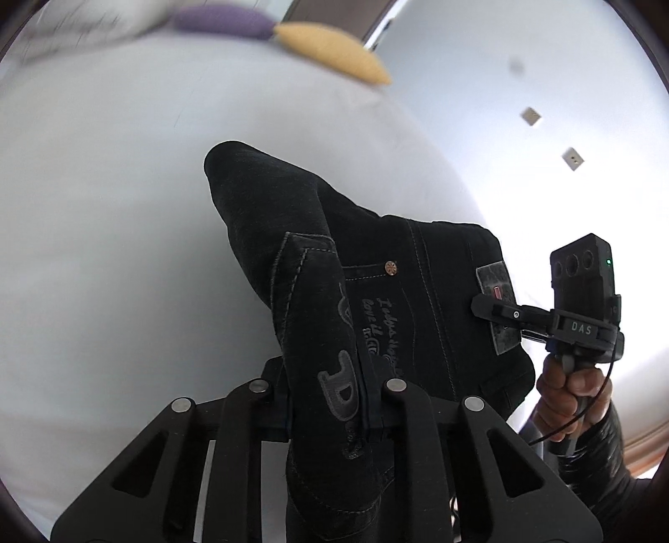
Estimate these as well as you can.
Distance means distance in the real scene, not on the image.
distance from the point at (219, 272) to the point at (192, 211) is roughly 81 mm
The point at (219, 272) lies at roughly 226 mm from the camera.
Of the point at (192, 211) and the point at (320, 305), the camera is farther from the point at (192, 211).
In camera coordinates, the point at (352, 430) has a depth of 75 mm.
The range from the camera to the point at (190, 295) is 202 mm.
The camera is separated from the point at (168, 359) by 168 mm.
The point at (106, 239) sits 180 mm from the camera.
